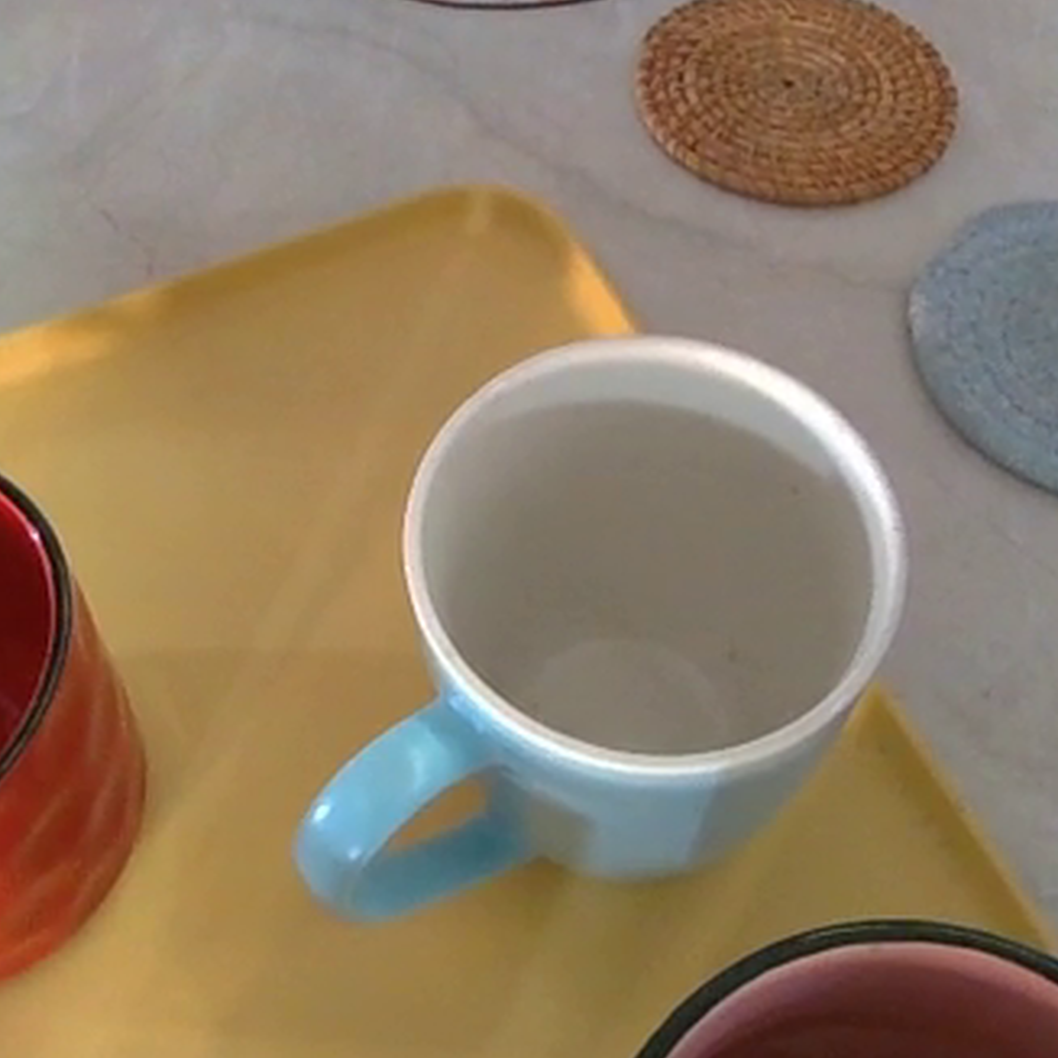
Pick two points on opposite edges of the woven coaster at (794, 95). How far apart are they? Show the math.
Physical span: about 10.6 cm
Edges: (639, 97), (956, 97)
Apparent span = 956 - 639 = 317 px
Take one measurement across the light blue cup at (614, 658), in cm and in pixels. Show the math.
Physical span: about 7.0 cm
Edges: (408, 590), (835, 731)
Apparent span = sqrt((835 - 408)^2 + (731 - 590)^2) = 450 px
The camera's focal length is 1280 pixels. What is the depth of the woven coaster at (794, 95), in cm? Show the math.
Depth = focal length * physical span / apparent span = 1280 * 10.6 / 317 = 42.8 cm
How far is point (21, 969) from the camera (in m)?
0.26
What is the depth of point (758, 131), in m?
0.41
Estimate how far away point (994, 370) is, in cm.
35.5
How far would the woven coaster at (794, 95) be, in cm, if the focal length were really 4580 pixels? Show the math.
Depth = focal length * physical span / apparent span = 4580 * 10.6 / 317 = 153.1 cm
